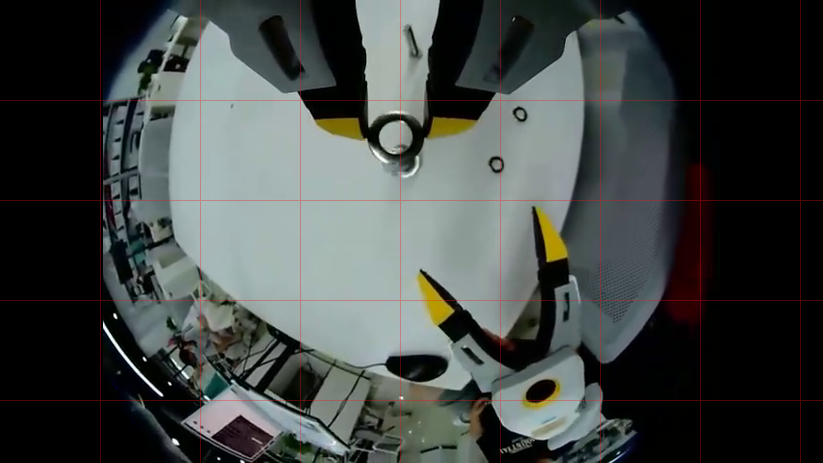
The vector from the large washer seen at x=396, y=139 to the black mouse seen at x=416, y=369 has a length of 35.4 centimeters.
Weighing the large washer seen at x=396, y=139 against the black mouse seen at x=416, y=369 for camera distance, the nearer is the large washer.
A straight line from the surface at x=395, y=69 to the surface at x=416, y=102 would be 5.5 centimeters long.
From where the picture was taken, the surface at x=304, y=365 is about 154.1 centimeters away.
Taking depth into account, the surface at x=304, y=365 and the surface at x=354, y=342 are 193.4 centimeters apart.
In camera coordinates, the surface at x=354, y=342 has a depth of 33.0 centimeters.
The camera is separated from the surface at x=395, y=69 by 19.5 centimeters.
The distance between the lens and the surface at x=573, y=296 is 11.7 centimeters.
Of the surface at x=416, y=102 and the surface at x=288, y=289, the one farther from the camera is the surface at x=288, y=289.
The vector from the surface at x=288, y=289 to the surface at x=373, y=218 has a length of 22.8 centimeters.
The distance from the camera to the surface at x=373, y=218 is 25.3 centimeters.
